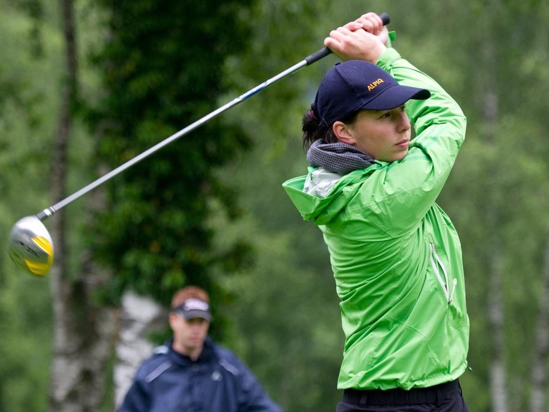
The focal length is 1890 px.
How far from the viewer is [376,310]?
20.6 feet

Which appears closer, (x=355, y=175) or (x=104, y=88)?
(x=355, y=175)

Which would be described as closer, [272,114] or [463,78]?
[272,114]

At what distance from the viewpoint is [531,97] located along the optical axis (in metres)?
46.8

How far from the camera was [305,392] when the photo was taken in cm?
6918

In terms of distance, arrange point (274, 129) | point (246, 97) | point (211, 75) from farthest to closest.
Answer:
point (274, 129)
point (211, 75)
point (246, 97)

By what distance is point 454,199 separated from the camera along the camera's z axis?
155 feet

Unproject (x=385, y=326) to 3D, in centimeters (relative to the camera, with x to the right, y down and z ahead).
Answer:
(37, 40, 627)

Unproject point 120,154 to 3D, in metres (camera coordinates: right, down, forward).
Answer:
(-1.47, -0.49, 18.04)

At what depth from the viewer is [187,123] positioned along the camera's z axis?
59.2ft

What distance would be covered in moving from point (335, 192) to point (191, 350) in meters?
5.93

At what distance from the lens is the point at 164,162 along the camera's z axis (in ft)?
57.3

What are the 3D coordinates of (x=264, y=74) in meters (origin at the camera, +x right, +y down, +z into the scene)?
(-0.13, -1.65, 23.75)

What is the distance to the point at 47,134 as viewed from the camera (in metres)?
39.9

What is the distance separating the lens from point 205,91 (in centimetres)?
1821

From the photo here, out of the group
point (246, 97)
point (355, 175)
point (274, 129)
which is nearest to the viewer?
point (355, 175)

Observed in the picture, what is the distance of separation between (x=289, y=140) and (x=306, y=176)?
52.9 metres

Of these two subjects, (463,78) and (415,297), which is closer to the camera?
(415,297)

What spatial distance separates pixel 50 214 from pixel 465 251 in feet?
138

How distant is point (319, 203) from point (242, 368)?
613 cm

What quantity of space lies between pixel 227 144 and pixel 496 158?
27.3 m

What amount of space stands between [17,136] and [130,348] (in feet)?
39.7

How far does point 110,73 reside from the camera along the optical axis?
18367 mm
